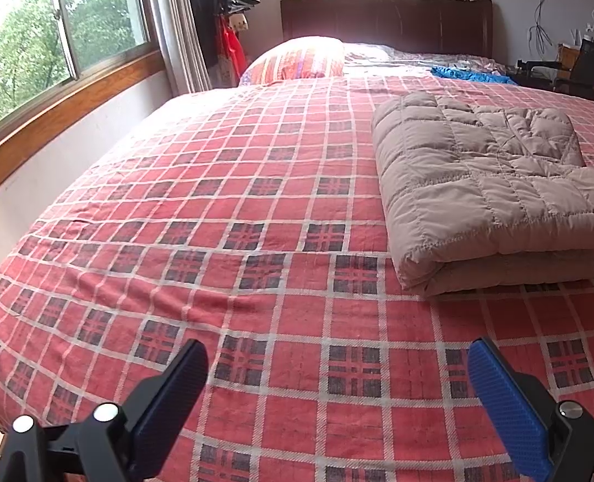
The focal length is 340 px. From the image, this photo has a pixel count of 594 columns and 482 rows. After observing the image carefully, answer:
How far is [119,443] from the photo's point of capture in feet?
0.209

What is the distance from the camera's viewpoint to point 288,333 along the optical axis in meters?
0.285

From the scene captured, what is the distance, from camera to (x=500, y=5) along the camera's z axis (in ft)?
6.393

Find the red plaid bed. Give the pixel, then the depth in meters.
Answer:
[249, 223], 0.408 meters

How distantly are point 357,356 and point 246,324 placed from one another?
10.3cm

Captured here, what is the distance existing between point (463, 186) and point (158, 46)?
7.638 ft

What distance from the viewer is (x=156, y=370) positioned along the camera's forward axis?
0.275 meters

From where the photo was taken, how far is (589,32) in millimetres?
1694

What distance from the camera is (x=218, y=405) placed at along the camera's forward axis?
24.2 cm

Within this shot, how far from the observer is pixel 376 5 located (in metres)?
2.220

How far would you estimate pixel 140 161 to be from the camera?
63.3cm

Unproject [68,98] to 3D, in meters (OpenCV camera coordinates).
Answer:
(-1.135, -0.682, 1.263)

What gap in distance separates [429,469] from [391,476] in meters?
0.026

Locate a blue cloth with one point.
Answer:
(469, 75)

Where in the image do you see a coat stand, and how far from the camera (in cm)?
(224,20), 210.2 cm

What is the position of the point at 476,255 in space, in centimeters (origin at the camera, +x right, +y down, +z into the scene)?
(11.3, 0.9, 19.2)

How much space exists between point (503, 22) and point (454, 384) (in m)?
3.136

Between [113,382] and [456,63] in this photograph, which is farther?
[456,63]

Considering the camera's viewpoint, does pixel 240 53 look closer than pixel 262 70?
No

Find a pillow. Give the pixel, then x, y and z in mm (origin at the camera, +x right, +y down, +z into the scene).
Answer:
(299, 61), at (-9, -881, 1496)

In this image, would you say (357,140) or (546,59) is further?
(546,59)
